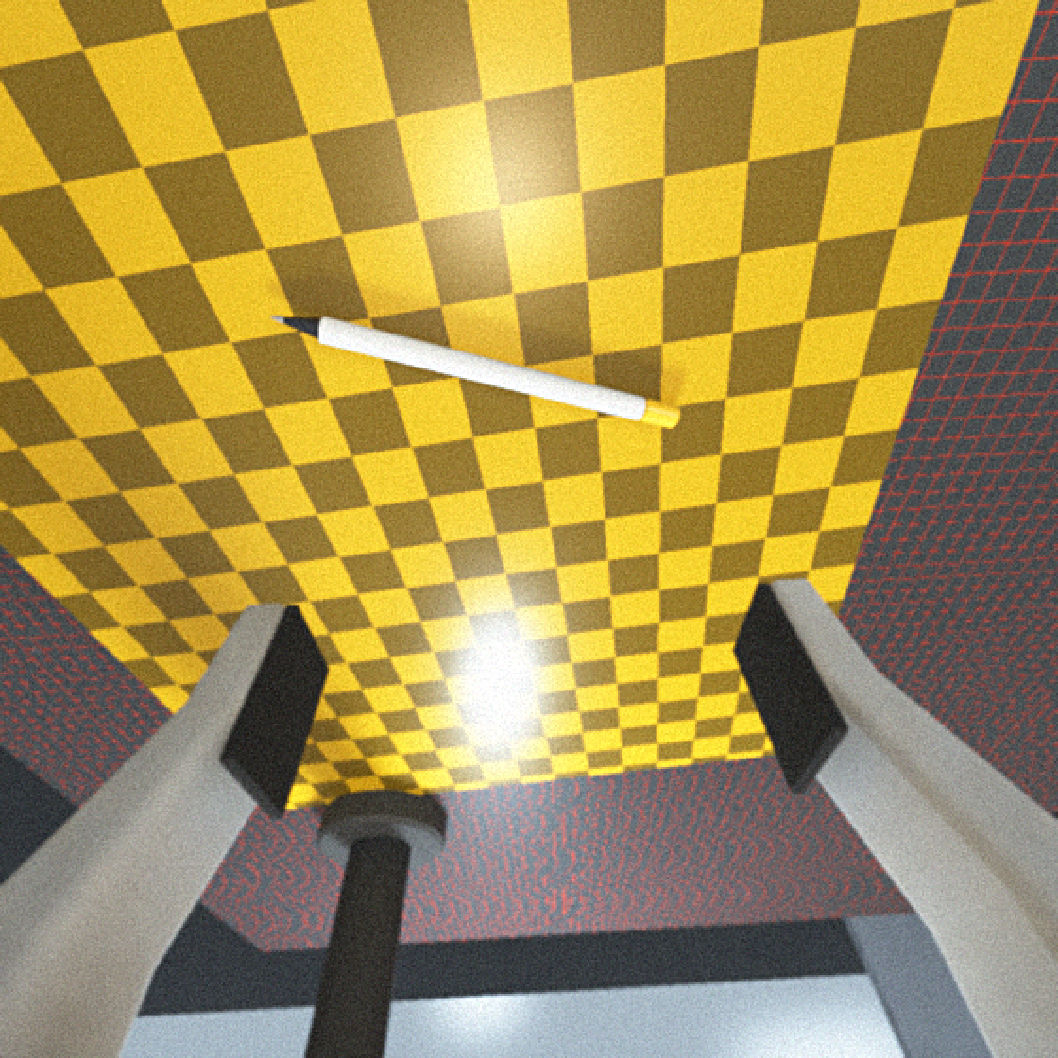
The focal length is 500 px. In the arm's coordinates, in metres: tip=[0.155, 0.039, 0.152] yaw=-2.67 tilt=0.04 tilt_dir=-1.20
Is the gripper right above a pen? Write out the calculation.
Pen: at (482, 369)
Where the gripper would land: (519, 415)
Gap right in the picture ≈ -0.011 m
Gap up in the picture ≈ 0.020 m
Picture right, in the arm's axes = (cos(yaw), sin(yaw)) = (cos(-2.67), sin(-2.67)) = (-0.891, -0.454)
Picture up, in the arm's axes = (-sin(yaw), cos(yaw)) = (0.454, -0.891)
Move = gap right × picture right + gap up × picture up = -0.011 × (-0.891, -0.454) + 0.020 × (0.454, -0.891) = (0.019, -0.013) m
Target = tip + move = (0.155, 0.039) + (0.019, -0.013) = (0.174, 0.026) m
Distance to move = √(0.019² + (-0.013)²) = 0.023 m
Lined up (within 0.02 m)? 0.023 ≥ 0.02, so no
